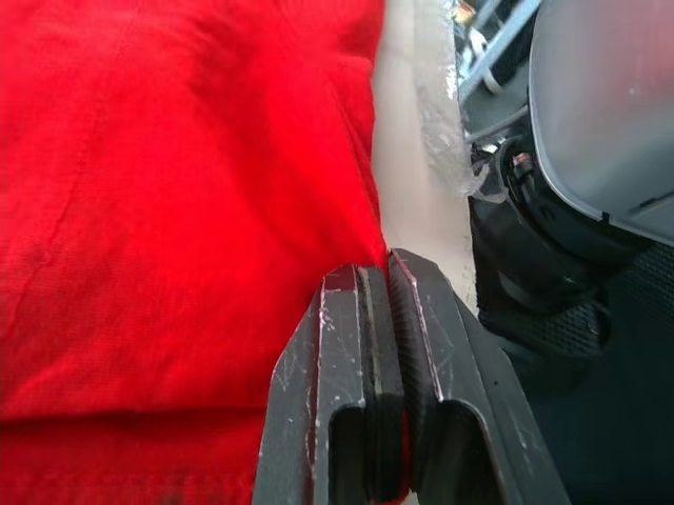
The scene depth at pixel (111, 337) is 75 mm.
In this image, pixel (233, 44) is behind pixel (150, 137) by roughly 26 mm.
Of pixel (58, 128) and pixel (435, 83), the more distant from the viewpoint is pixel (435, 83).
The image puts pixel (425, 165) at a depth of 147 mm.
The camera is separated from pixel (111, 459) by 70 mm.
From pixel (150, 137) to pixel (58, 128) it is 21 mm.
